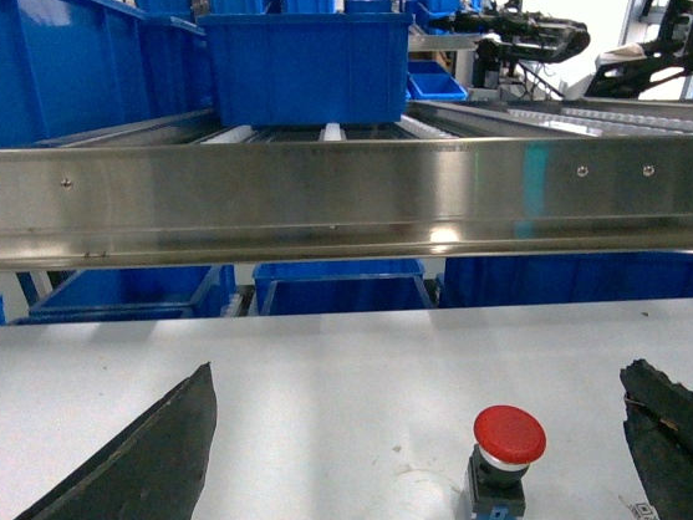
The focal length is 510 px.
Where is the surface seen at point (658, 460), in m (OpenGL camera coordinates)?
(0.055, -0.036, -0.085)

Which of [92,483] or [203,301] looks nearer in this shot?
[92,483]

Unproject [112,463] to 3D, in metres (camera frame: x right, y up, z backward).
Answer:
(-0.035, -0.030, -0.075)

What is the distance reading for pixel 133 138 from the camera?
59.1 cm

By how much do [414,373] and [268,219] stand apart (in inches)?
6.78

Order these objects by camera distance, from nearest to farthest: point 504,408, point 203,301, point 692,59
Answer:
point 504,408 < point 203,301 < point 692,59

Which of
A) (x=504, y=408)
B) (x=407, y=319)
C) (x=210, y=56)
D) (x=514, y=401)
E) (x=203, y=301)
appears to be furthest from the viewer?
(x=203, y=301)

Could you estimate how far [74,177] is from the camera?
39.1 centimetres

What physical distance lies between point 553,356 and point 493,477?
0.631 ft

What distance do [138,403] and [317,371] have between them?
0.139m

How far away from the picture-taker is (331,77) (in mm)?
828

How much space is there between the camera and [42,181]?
39.2 cm

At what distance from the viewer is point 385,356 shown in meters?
0.431

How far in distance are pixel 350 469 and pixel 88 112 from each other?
20.79 inches

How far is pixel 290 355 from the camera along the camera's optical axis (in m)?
0.435

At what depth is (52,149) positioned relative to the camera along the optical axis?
38.7 centimetres

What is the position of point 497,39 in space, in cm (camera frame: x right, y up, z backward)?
(42.8, 62.9, -144.4)

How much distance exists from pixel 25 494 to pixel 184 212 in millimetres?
215

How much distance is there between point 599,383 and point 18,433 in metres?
0.441

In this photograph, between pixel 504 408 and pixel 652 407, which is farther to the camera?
pixel 504 408

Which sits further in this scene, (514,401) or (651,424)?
(514,401)

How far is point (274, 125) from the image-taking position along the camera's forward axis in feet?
2.799

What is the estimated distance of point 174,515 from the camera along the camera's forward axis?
0.084 m
